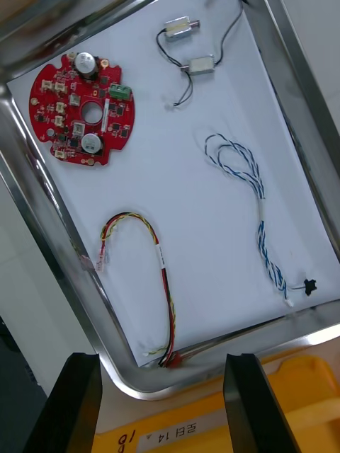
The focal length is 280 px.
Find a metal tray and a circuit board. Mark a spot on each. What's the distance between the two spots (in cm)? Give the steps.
Metal tray: pixel (25, 41), depth ≈ 22.9 cm
Circuit board: pixel (57, 106), depth ≈ 23.4 cm
Offset across the image ≈ 5.8 cm
Depth offset = 23.4 - 22.9 = 0.5 cm
Total distance = √(offset across the image² + depth offset²) = √(5.8² + 0.5²) = 5.8 cm
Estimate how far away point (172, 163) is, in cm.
25.0
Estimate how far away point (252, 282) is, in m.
0.257
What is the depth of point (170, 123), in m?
0.244
